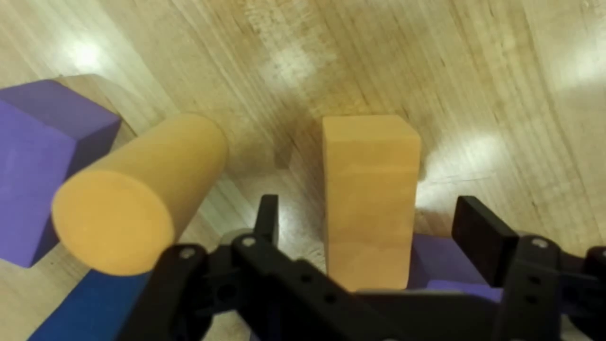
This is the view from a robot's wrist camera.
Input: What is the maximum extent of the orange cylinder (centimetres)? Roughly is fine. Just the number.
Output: 8
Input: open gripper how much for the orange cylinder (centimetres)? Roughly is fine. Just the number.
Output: 3
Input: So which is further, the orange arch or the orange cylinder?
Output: orange arch
